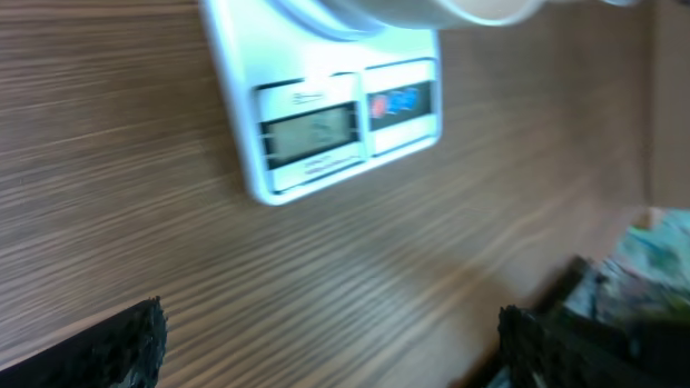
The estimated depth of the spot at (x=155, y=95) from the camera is 16.1cm.
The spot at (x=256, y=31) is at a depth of 16.2cm.
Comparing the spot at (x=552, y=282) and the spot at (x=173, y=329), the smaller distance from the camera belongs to the spot at (x=173, y=329).
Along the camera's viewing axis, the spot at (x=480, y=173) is 33.7cm out.
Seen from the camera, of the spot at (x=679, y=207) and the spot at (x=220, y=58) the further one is the spot at (x=679, y=207).
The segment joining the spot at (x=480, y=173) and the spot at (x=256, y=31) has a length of 24.7cm.
